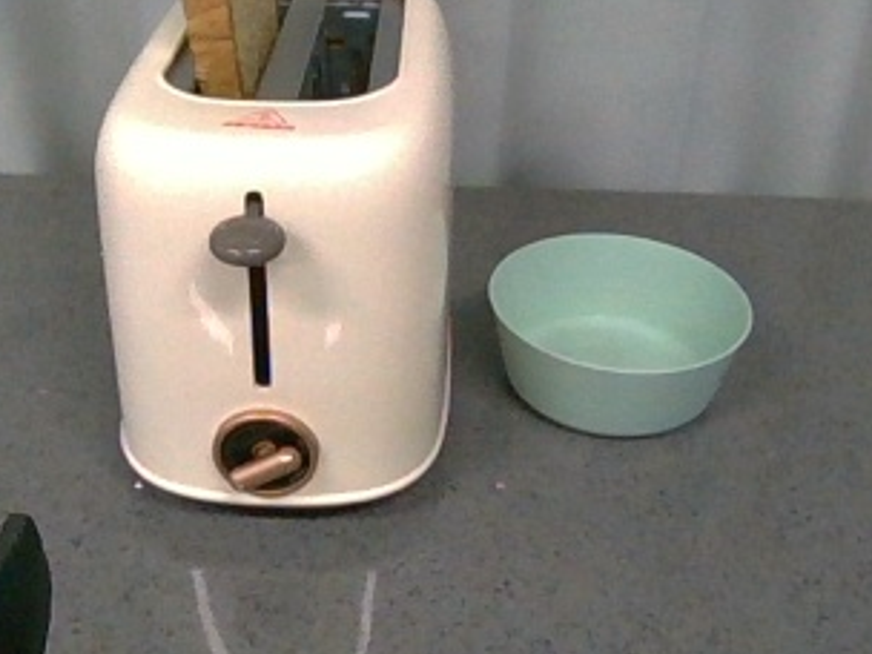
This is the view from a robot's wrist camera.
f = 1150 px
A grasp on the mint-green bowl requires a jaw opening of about 4.4 inches.
